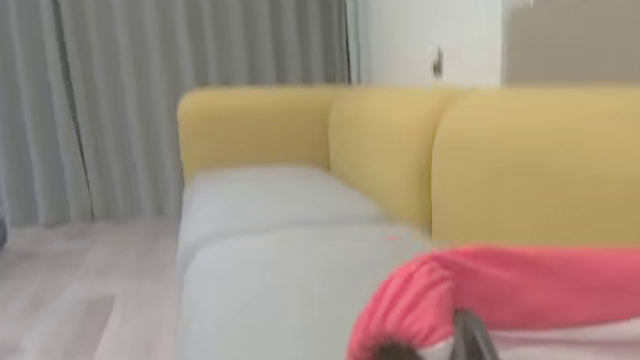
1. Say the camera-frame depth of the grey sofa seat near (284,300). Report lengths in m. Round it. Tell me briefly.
Approximately 1.0m.
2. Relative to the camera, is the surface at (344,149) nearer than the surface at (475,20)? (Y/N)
N
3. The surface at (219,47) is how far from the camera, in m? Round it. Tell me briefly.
Close to 3.5m.
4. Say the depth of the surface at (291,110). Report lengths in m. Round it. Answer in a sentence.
I'd say 2.7m.
